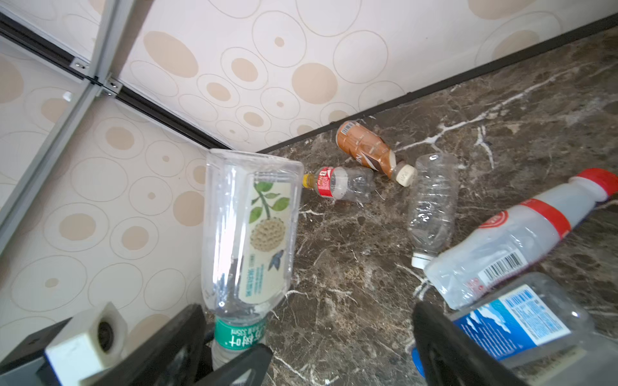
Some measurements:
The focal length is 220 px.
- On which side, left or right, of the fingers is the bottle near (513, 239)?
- Right.
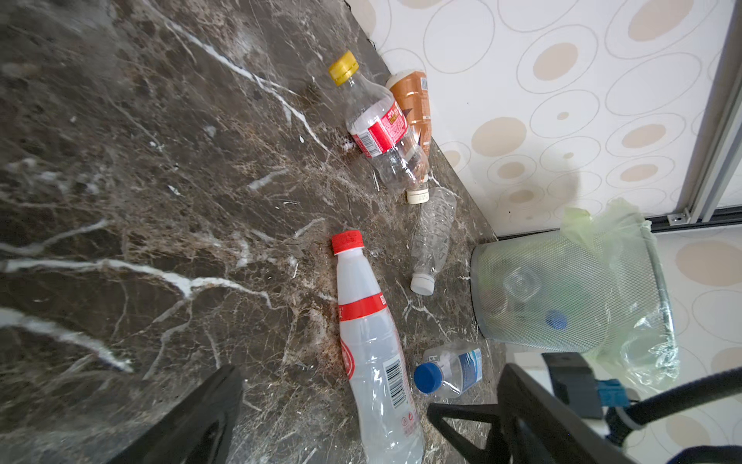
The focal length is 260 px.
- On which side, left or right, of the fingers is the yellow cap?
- Left.
